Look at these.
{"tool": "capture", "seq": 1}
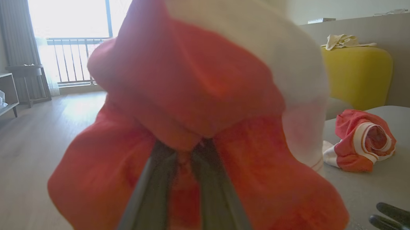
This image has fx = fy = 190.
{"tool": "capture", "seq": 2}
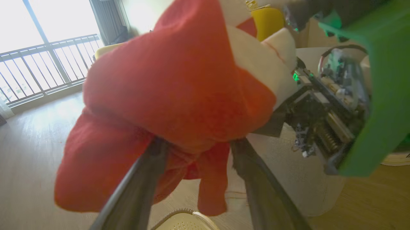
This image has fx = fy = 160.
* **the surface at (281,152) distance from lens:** 0.4 meters
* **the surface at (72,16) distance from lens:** 2.8 meters
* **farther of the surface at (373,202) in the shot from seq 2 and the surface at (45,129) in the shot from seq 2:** The surface at (45,129) in the shot from seq 2
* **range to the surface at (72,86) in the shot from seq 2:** 2.8 meters
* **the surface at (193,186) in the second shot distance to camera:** 0.7 meters
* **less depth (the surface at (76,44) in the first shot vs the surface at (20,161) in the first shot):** The surface at (20,161) in the first shot
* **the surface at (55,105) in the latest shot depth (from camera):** 2.3 meters
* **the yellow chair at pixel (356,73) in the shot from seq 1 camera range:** 1.2 meters
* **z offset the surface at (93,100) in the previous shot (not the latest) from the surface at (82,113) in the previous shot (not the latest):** 0.6 meters
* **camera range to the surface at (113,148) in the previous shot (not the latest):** 0.1 meters
